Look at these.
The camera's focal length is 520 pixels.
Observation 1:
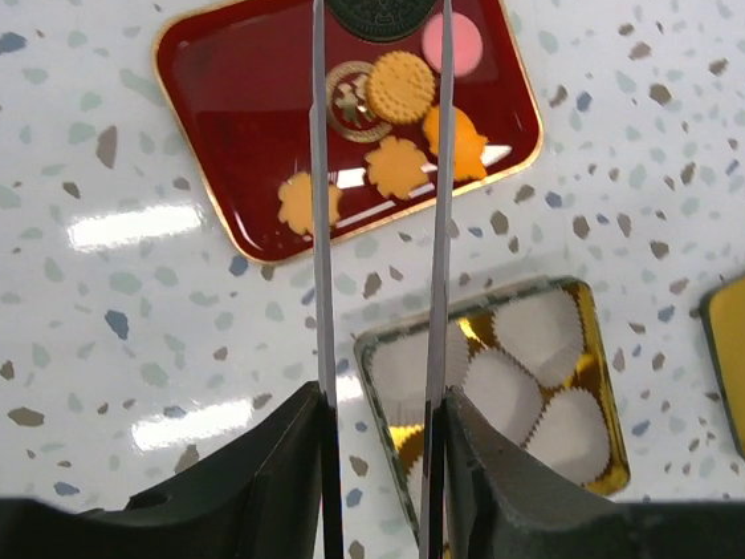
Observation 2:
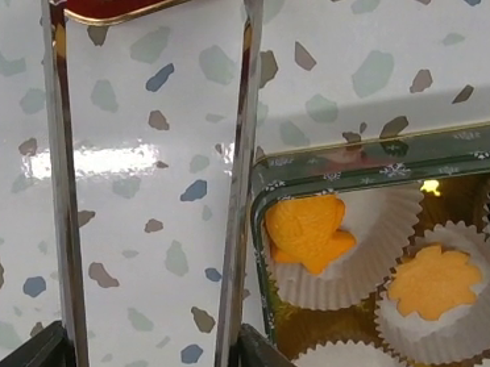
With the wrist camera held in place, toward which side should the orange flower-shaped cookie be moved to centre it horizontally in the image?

left

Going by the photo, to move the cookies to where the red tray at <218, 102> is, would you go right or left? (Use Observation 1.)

left

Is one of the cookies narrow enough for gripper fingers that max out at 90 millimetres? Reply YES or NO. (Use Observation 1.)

YES

